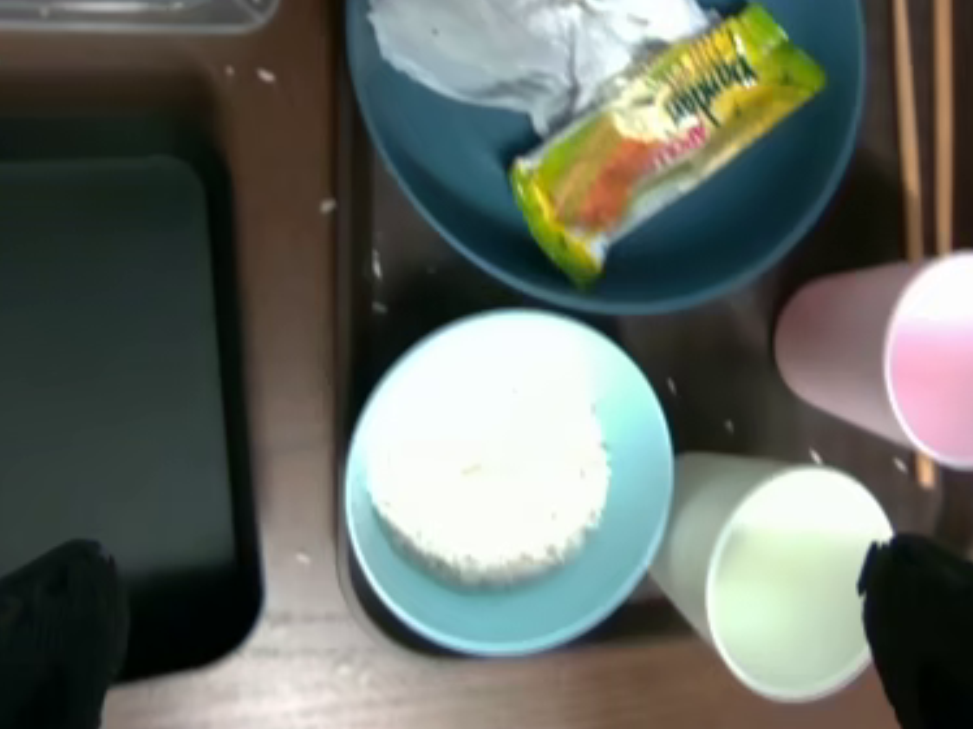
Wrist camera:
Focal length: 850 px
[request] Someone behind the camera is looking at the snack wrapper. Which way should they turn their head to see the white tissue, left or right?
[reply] left
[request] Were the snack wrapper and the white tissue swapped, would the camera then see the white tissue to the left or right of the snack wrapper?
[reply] right
